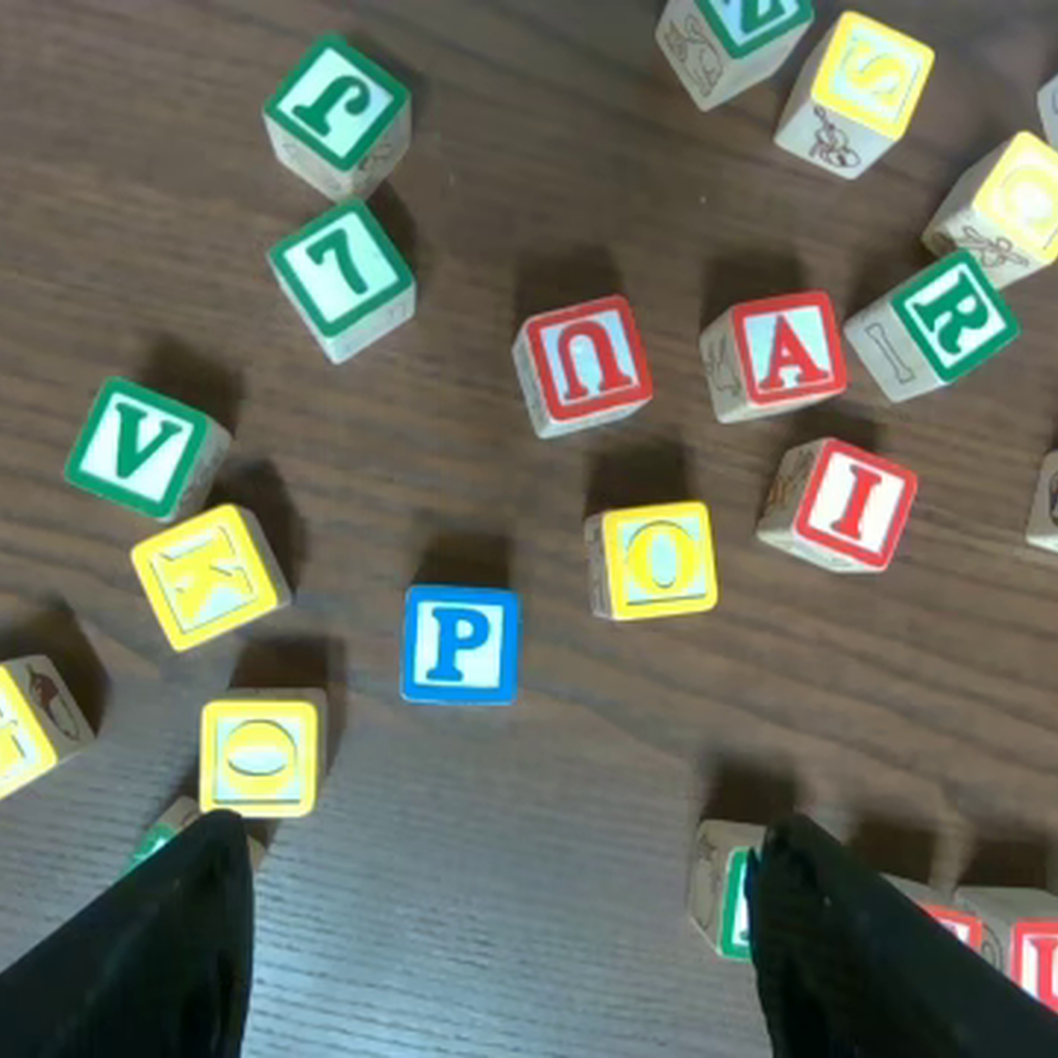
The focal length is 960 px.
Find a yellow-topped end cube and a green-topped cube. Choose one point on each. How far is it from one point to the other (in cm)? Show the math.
Yellow-topped end cube: at (648, 542), depth ~ 25.9 cm
Green-topped cube: at (342, 101), depth ~ 25.8 cm
Gap across the image ~ 14.5 cm
Depth gap = 25.9 - 25.8 = 0.1 cm
Total distance = sqrt(gap across the image**2 + depth gap**2) = sqrt(14.5**2 + 0.1**2) = 14.5 cm
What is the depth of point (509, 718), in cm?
28.4
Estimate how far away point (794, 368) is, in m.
0.265
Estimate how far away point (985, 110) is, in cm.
30.6
